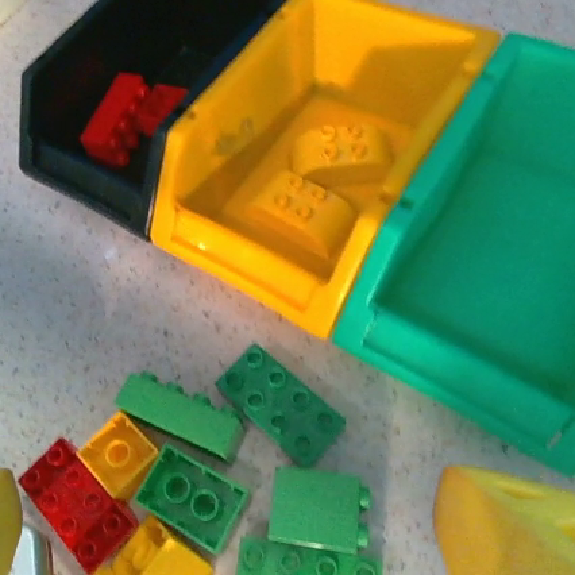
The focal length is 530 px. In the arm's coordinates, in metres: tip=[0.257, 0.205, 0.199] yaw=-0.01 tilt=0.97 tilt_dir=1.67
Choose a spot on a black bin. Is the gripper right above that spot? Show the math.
Black bin: pixel (74, 161)
Going straight down, the gripper lands at: (284, 553)
Offset right in the picture: about -0.117 m
Offset up in the picture: about 0.226 m
Picture right, in the arm's axes = (cos(yaw), sin(yaw)) = (cos(-0.01), sin(-0.01)) = (1.000, -0.010)
Picture up, in the arm's axes = (-sin(yaw), cos(yaw)) = (0.010, 1.000)
Move = offset right * picture right + offset up * picture up = -0.117 * (1.000, -0.010) + 0.226 * (0.010, 1.000) = (-0.115, 0.227) m
Target = tip + move = (0.257, 0.205) + (-0.115, 0.227) = (0.142, 0.432) m
Length of the move = sqrt((-0.115)^2 + 0.227^2) = 0.254 m
Lined up (within 0.02 m)? 0.254 >= 0.02, so no
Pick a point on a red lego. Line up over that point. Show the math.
Red lego: pixel (128, 111)
Going straight down, the gripper lands at: (284, 553)
Offset right in the picture: about -0.090 m
Offset up in the picture: about 0.278 m
Picture right, in the arm's axes = (cos(yaw), sin(yaw)) = (cos(-0.01), sin(-0.01)) = (1.000, -0.010)
Picture up, in the arm's axes = (-sin(yaw), cos(yaw)) = (0.010, 1.000)
Move = offset right * picture right + offset up * picture up = -0.090 * (1.000, -0.010) + 0.278 * (0.010, 1.000) = (-0.087, 0.279) m
Target = tip + move = (0.257, 0.205) + (-0.087, 0.279) = (0.170, 0.484) m
Length of the move = sqrt((-0.087)^2 + 0.279^2) = 0.292 m
Lined up before the move (within 0.02 m)? 0.292 >= 0.02, so no
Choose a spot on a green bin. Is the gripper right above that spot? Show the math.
Green bin: pixel (487, 282)
Going straight down, the gripper lands at: (284, 553)
Offset right in the picture: about 0.121 m
Offset up in the picture: about 0.136 m
Picture right, in the arm's axes = (cos(yaw), sin(yaw)) = (cos(-0.01), sin(-0.01)) = (1.000, -0.010)
Picture up, in the arm's axes = (-sin(yaw), cos(yaw)) = (0.010, 1.000)
Move = offset right * picture right + offset up * picture up = 0.121 * (1.000, -0.010) + 0.136 * (0.010, 1.000) = (0.122, 0.135) m
Target = tip + move = (0.257, 0.205) + (0.122, 0.135) = (0.379, 0.340) m
Length of the move = sqrt(0.122^2 + 0.135^2) = 0.182 m
Lined up (within 0.02 m)? 0.182 >= 0.02, so no
